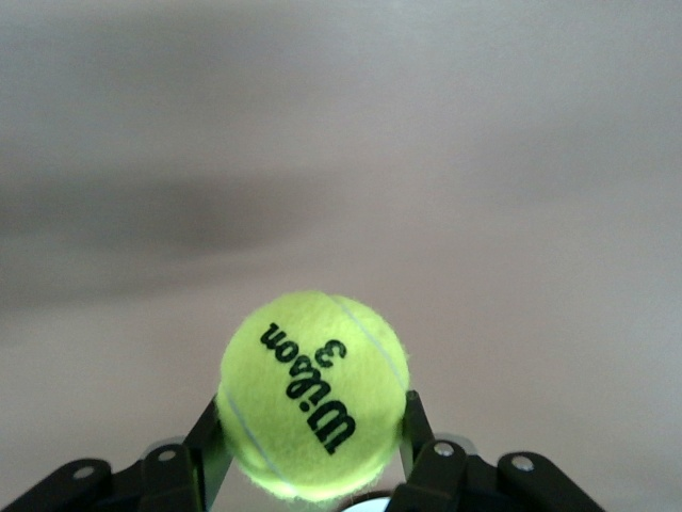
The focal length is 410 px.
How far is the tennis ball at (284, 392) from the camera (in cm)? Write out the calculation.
Physical size: about 5.8 cm
Opposite edges: (219, 383), (403, 409)
Size in pixels = sqrt((403 - 219)^2 + (409 - 383)^2) = 186 px
Depth = focal length * physical size / size in pixels = 410 * 5.8 / 186 = 12.8 cm
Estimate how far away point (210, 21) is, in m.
0.267
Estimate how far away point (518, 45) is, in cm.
29.2
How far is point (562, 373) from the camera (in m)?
0.498
